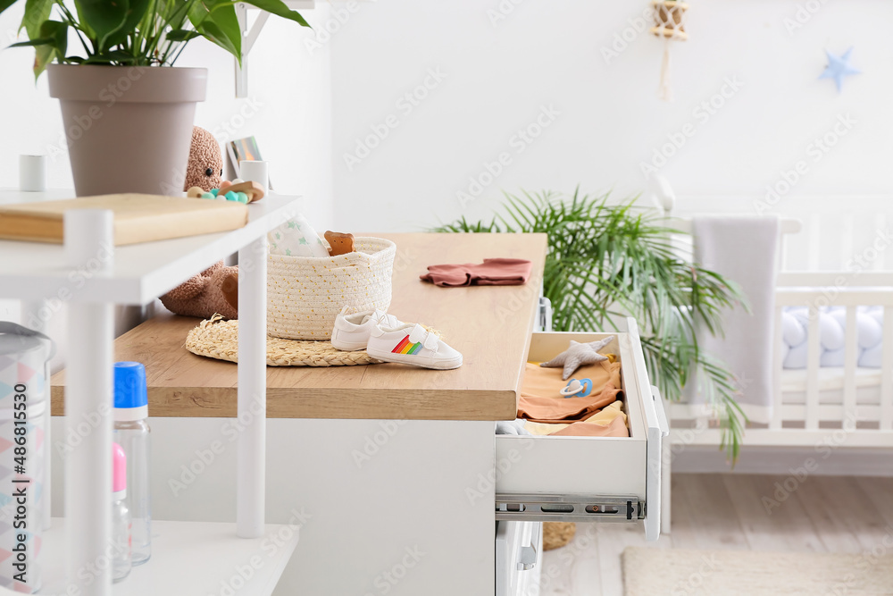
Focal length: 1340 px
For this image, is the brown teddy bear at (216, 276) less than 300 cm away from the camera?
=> yes
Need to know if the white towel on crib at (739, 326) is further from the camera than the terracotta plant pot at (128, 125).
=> yes
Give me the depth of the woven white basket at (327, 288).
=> Looks like 188.2 cm.
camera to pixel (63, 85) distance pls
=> Around 139.7 cm.
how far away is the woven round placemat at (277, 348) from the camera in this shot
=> Close to 183.2 cm.
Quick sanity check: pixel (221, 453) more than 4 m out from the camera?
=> no
